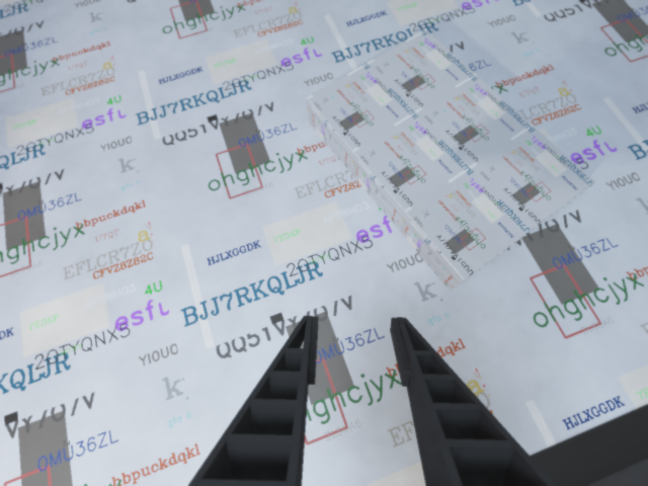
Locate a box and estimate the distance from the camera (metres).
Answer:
(443, 155), 0.287 metres

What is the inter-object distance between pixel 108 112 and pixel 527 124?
0.377 meters

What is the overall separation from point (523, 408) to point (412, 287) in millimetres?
111

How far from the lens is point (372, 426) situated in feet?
0.835

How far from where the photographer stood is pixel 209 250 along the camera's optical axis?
30.4cm

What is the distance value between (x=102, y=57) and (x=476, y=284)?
425 mm

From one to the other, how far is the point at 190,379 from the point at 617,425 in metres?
0.942

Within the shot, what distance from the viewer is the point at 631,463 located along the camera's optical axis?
2.517 ft

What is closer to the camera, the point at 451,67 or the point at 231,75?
the point at 451,67

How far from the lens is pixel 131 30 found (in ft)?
1.293

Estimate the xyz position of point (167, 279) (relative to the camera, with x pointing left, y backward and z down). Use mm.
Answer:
(126, -296, 30)

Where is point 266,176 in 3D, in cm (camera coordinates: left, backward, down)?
(5.1, -32.6, -5.9)

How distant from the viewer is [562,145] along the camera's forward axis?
0.326 m

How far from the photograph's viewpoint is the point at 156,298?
0.956 ft

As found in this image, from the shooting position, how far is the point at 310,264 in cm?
29.6

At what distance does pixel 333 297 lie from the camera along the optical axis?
28.7 centimetres

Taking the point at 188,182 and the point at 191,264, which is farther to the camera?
the point at 188,182

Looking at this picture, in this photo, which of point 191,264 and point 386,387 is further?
point 191,264
